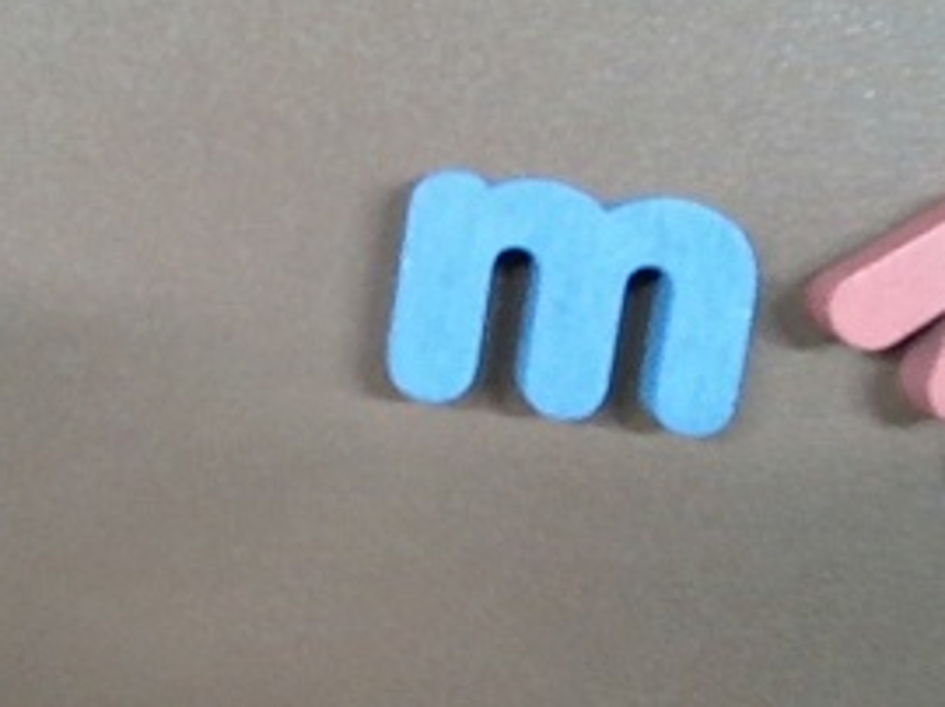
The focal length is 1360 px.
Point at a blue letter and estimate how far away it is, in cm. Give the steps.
Location: (586, 250)
Endpoints: (400, 279), (750, 325)
Size in the image = √((750 - 400)² + (325 - 279)²) = 353 px
True size ≈ 3.6 cm
Depth = focal length · true size / size in the image = 1360 · 3.6 / 353 = 13.9 cm
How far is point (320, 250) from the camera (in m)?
0.145
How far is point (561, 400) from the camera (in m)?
0.139
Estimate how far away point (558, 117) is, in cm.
14.2
